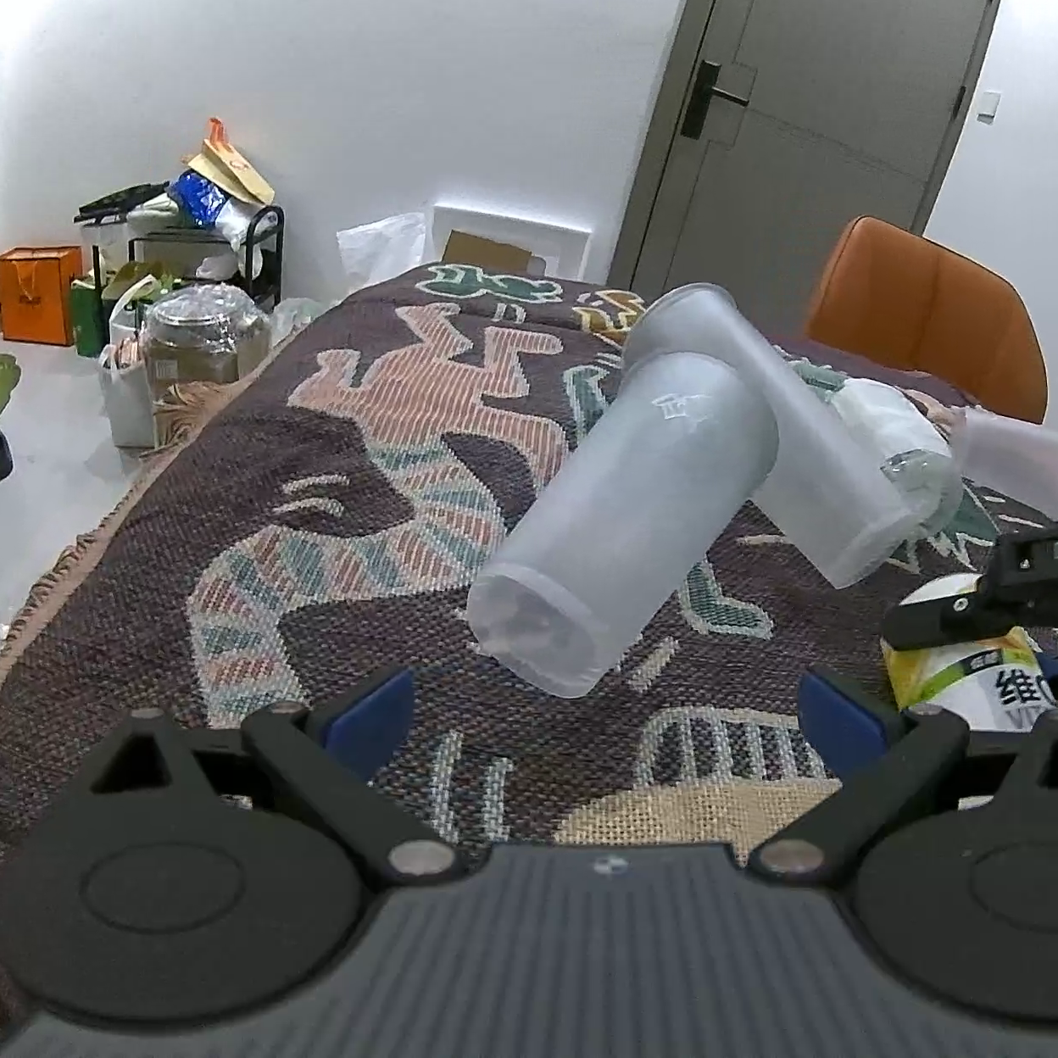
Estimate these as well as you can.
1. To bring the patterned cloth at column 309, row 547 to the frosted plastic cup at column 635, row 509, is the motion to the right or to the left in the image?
Right.
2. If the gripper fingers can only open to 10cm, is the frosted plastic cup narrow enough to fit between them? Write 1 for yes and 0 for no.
1
